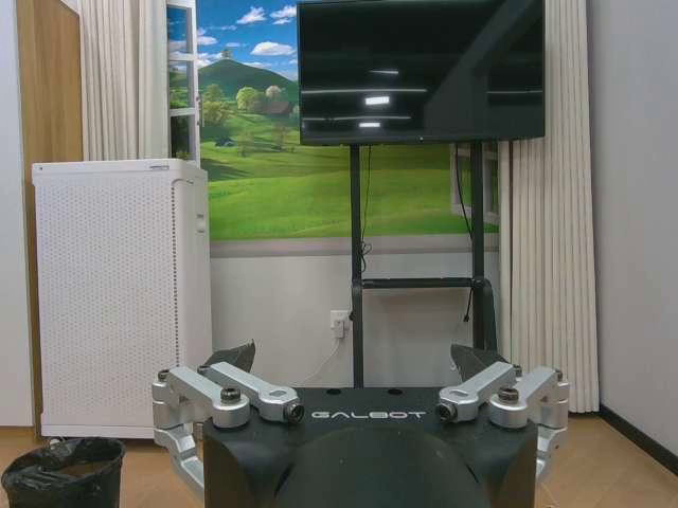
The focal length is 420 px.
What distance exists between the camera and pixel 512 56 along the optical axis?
5.234ft

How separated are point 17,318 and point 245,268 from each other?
2.934 ft

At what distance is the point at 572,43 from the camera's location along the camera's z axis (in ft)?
5.448

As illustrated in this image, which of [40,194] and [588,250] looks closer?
[40,194]

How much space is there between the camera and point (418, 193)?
1.880 m

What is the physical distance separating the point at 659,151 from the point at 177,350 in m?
1.765

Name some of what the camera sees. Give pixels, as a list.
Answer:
- trash bin (64, 472)

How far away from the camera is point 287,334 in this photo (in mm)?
1964

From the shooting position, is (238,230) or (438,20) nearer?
(438,20)

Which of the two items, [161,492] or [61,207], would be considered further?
[61,207]

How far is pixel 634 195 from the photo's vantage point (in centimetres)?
146.9

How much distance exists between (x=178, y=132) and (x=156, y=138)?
144 mm

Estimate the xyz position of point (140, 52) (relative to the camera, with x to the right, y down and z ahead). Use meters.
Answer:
(-0.871, -0.921, 1.844)

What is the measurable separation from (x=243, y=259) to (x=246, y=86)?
81.6 cm

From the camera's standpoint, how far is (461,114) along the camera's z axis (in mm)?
1618

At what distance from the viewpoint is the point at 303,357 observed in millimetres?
1961

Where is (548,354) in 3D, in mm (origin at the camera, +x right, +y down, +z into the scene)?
(888, 404, 1709)

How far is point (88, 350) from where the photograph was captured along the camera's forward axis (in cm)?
149.3
